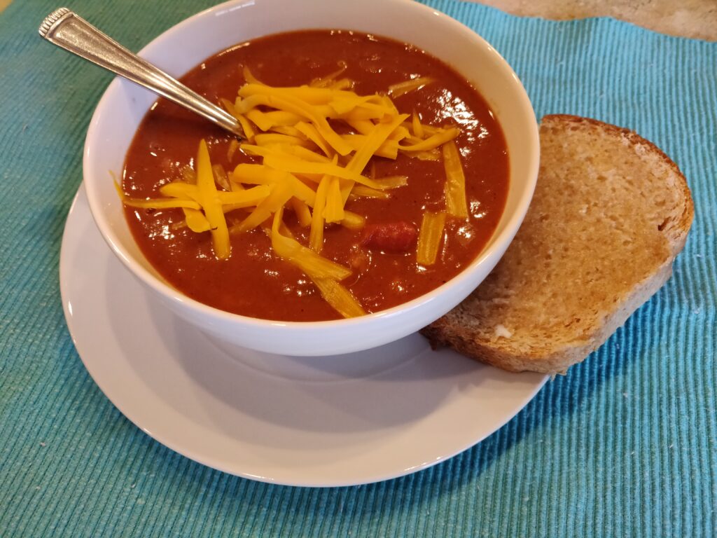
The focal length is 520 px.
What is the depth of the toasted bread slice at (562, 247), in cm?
20.9
